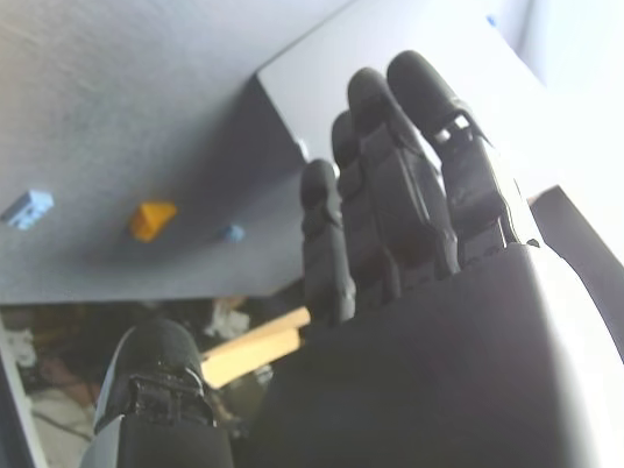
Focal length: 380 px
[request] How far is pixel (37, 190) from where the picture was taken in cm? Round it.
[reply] The camera is separated from pixel (37, 190) by 29 centimetres.
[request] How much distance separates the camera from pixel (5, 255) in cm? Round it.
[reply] From the viewpoint of this photo, pixel (5, 255) is 34 centimetres away.
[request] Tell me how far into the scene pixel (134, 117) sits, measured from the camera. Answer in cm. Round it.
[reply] The distance between the lens and pixel (134, 117) is 27 centimetres.
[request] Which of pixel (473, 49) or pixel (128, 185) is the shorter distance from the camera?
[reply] In the depth comparison of pixel (473, 49) and pixel (128, 185), the closer one is pixel (473, 49).
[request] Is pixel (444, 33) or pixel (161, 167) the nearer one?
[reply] Looking at pixel (444, 33) and pixel (161, 167), what sits nearer the lens is pixel (444, 33).
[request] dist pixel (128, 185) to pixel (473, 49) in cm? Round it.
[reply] The estimated distance from pixel (473, 49) to pixel (128, 185) is 28 centimetres.
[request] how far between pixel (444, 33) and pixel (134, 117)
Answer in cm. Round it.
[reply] The real-world distance between pixel (444, 33) and pixel (134, 117) is approximately 21 centimetres.
